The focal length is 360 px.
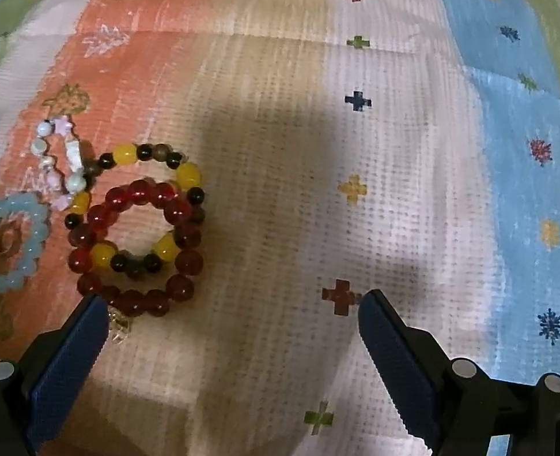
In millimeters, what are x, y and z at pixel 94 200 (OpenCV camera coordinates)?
(-105, -15, 180)

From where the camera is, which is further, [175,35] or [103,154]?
[175,35]

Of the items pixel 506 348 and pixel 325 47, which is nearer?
pixel 506 348

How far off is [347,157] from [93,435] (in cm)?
20.1

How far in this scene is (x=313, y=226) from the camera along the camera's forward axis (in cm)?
17.9

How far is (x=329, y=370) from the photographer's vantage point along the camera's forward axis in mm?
153

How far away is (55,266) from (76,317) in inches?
4.06

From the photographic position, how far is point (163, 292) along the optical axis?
161 mm

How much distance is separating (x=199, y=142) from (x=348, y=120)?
8.7 centimetres

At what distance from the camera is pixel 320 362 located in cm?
15.4

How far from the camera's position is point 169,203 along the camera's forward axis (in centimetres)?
16.9

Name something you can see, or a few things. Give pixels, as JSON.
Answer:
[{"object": "light blue bracelet", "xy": [4, 244]}, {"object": "red bracelet", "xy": [137, 249]}]

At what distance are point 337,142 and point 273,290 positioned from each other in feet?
0.293

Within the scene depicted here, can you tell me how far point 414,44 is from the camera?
0.724 feet

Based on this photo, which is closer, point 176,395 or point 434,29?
point 176,395

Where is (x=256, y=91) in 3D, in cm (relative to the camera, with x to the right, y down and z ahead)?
(-1.3, -8.3, 20.5)

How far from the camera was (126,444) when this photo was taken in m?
0.139

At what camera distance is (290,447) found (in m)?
0.137
